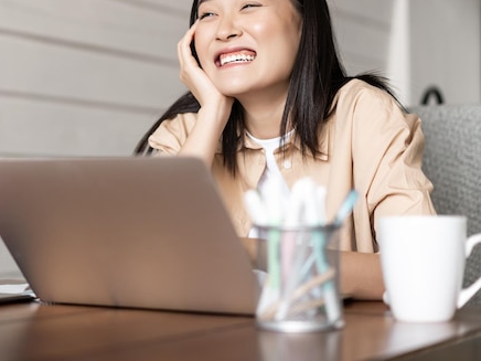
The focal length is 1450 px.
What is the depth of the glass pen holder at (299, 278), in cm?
123.2
